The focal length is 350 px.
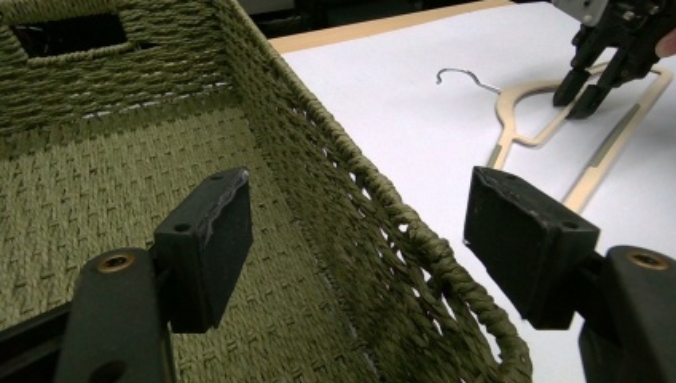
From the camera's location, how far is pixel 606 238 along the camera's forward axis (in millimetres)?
266

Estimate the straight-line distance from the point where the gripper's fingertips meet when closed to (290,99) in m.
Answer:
0.102

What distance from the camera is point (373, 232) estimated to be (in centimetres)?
14.2

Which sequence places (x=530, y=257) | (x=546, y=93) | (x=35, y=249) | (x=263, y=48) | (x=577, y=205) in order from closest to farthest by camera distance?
(x=530, y=257)
(x=263, y=48)
(x=35, y=249)
(x=577, y=205)
(x=546, y=93)

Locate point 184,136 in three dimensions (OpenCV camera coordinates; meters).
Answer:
(-0.148, -0.053, 0.331)

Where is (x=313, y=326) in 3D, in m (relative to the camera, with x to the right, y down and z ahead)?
(-0.015, 0.080, 0.205)

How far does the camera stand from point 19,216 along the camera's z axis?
259 mm

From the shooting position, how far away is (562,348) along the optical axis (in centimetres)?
20.6

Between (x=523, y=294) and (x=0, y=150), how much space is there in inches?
16.57

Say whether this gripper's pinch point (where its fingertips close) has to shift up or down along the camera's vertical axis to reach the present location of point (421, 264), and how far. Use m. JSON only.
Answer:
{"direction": "down", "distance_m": 0.029}

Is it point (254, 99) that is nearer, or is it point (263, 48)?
point (263, 48)

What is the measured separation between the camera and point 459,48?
0.496 m

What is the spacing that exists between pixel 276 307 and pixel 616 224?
0.274 metres

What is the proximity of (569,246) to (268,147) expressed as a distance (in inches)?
9.74

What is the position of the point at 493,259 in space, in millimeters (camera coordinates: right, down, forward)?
(41, 18, 92)

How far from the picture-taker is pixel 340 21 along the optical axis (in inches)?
43.04

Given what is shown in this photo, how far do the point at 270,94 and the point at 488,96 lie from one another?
0.935ft

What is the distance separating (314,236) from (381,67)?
0.975ft

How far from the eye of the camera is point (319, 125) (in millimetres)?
165

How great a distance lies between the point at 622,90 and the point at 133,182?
55.5cm

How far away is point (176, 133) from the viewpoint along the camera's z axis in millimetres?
334

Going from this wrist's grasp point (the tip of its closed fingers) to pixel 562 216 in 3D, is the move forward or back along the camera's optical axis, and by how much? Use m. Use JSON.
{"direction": "back", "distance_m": 0.032}

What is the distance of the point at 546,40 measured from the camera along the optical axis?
1.731ft

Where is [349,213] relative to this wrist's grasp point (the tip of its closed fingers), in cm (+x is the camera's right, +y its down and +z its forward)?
(0.1, 1.4, 5.2)

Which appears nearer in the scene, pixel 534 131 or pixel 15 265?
pixel 15 265

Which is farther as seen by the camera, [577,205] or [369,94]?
[369,94]

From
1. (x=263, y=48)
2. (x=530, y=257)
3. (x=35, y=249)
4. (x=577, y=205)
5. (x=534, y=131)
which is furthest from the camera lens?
(x=534, y=131)
